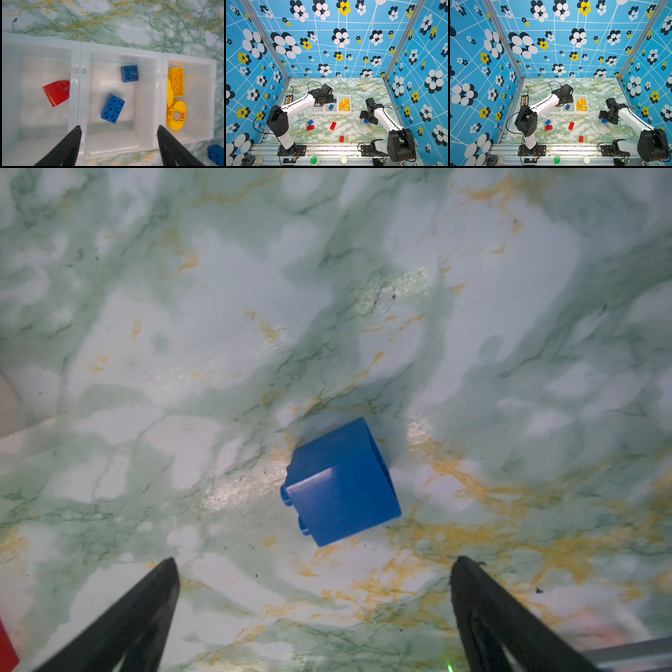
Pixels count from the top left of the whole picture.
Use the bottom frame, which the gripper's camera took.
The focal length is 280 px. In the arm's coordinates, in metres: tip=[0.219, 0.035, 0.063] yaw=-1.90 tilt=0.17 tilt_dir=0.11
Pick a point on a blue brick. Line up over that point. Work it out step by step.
Blue brick: pixel (342, 482)
Spot straight below the gripper: (314, 524)
Offset right in the image ≈ 0.010 m
Offset up in the image ≈ 0.019 m
Image right, in the arm's axes = (cos(yaw), sin(yaw)) = (cos(-1.90), sin(-1.90)) = (-0.323, -0.946)
Image up, in the arm's axes = (-sin(yaw), cos(yaw)) = (0.946, -0.323)
Move = offset right × image right + offset up × image up = 0.010 × (-0.323, -0.946) + 0.019 × (0.946, -0.323) = (0.015, -0.016) m
Goal = tip + move = (0.219, 0.035) + (0.015, -0.016) = (0.234, 0.019) m
Distance to move = √(0.015² + (-0.016)²) = 0.022 m
Lined up before the move (within 0.02 m)? 0.022 ≥ 0.02, so no
